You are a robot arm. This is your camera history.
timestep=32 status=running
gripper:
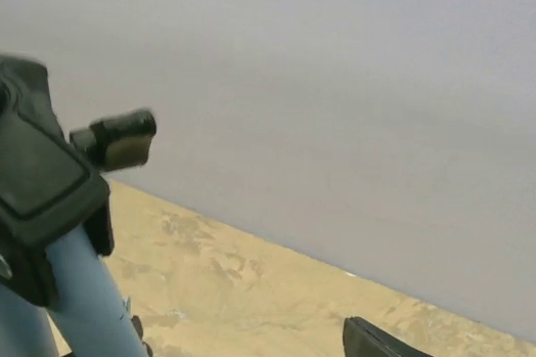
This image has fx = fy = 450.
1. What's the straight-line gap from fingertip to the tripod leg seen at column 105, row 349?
roughly 6.4 cm
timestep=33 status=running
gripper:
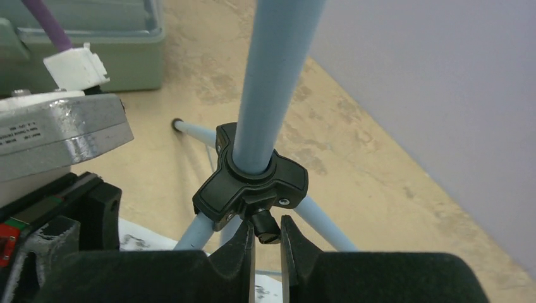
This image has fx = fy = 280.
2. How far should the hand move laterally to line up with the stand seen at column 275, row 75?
right: 0.3 cm
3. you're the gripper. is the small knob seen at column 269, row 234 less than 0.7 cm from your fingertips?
no
